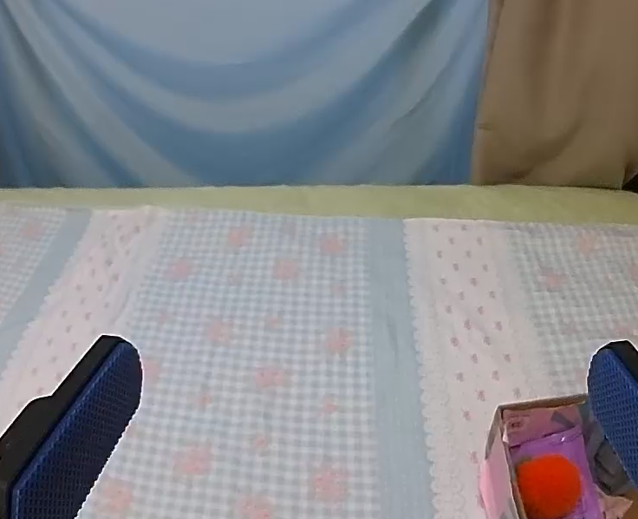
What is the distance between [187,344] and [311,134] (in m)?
0.55

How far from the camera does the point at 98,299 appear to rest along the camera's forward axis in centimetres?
86.3

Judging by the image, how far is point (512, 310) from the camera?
807 millimetres

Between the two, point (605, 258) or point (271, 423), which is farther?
point (605, 258)

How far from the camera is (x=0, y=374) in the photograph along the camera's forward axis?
0.72 metres

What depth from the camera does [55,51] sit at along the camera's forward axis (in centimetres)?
100.2

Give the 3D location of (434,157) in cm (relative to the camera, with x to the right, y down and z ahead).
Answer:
(25.4, -22.3, 114.1)

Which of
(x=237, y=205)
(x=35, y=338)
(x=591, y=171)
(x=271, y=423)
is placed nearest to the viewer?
(x=271, y=423)

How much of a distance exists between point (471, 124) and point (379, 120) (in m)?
0.20

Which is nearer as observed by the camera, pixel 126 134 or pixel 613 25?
pixel 613 25

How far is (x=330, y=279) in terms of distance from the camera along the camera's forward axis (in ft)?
2.92

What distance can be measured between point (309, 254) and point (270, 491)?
0.46 meters

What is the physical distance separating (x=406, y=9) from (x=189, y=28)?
438 millimetres

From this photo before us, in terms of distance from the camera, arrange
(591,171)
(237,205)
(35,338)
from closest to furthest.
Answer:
(35,338)
(591,171)
(237,205)

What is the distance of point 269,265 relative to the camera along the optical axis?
0.93 m

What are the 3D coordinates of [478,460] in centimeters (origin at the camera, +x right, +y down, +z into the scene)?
(19.0, 24.9, 60.2)

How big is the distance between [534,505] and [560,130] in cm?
68.5

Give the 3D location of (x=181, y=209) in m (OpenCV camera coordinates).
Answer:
(-0.284, -0.099, 1.076)

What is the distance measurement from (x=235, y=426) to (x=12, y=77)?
94.2 centimetres

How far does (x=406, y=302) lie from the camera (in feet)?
2.75

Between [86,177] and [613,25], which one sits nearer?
[613,25]

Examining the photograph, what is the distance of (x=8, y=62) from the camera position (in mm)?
1018

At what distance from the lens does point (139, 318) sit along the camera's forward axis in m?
0.83
